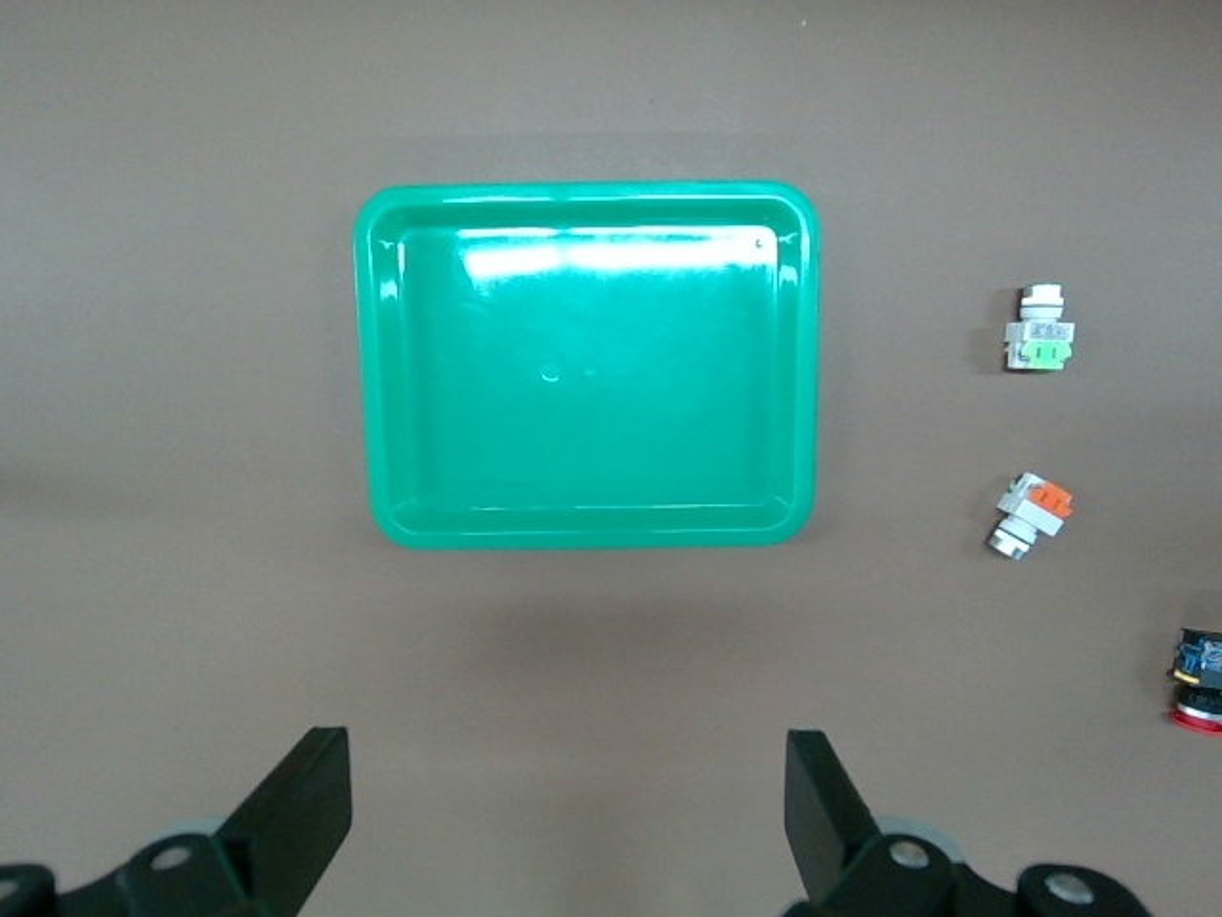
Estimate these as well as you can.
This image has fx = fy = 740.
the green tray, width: About 0.330 metres.
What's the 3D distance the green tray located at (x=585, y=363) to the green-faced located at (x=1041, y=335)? Best guess: 0.336 metres.
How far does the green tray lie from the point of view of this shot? Somewhere near 0.564 metres.
